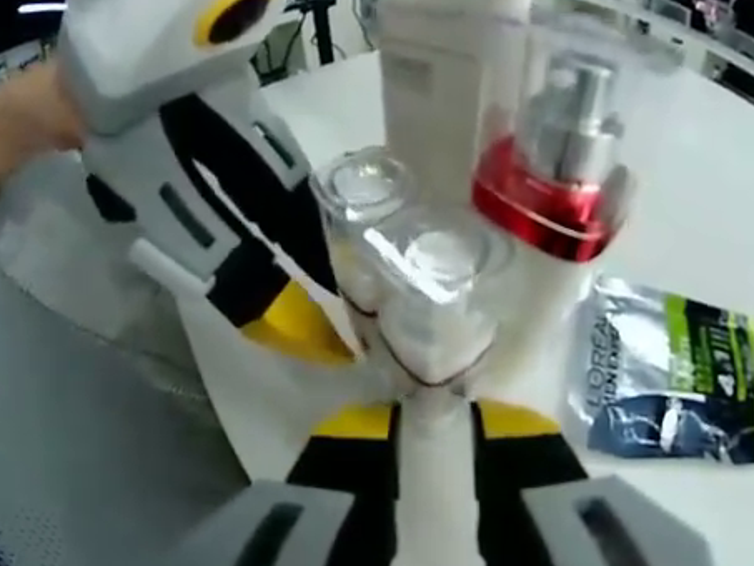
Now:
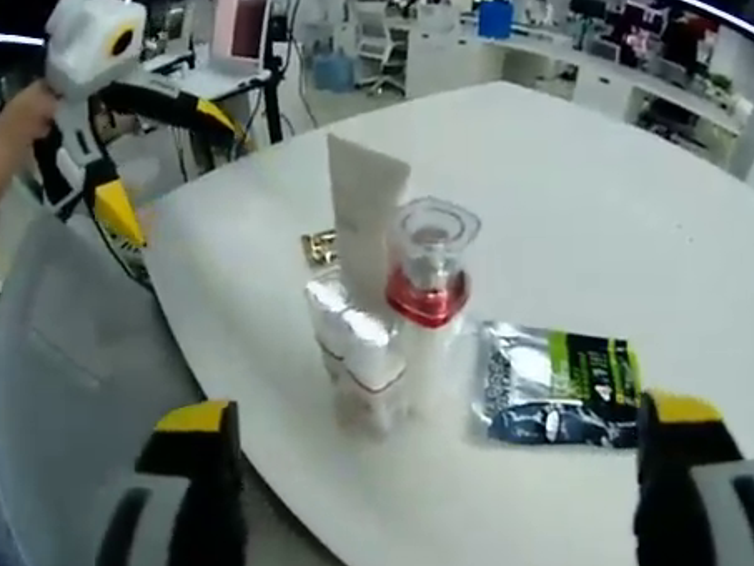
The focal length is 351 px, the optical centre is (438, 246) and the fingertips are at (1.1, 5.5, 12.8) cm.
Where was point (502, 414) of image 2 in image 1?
[607, 410]
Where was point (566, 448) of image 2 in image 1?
[679, 464]
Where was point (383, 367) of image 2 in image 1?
[451, 341]
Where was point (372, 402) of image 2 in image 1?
[423, 399]
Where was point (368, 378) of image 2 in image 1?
[420, 361]
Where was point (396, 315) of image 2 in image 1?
[493, 232]
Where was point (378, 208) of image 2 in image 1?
[473, 21]
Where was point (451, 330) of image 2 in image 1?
[591, 272]
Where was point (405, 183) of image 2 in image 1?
out of view
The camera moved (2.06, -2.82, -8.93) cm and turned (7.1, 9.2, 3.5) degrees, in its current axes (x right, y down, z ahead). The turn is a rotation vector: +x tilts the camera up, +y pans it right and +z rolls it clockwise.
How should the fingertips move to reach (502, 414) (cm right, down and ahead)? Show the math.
Match in image 1: (607, 410)
Lens distortion: too large to triangulate
Depth ≈ 24.4 cm
Right of the camera ≈ 4.9 cm
Down from the camera ≈ 12.9 cm
From the fingertips = (right, down, depth) - fingertips = (4.9, 12.9, 24.4) - (1.1, 5.5, 12.8) = (3.8, 7.4, 11.6) cm
Is that point where the fingertips would close? no
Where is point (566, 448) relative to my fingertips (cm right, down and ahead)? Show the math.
Match in image 1: (679, 464)
Lens distortion: too large to triangulate
Depth ≈ 22.3 cm
Right of the camera ≈ 9.9 cm
Down from the camera ≈ 15.5 cm
From the fingertips = (right, down, depth) - fingertips = (9.9, 15.5, 22.3) - (1.1, 5.5, 12.8) = (8.8, 10.0, 9.5) cm
Is that point where the fingertips would close? no
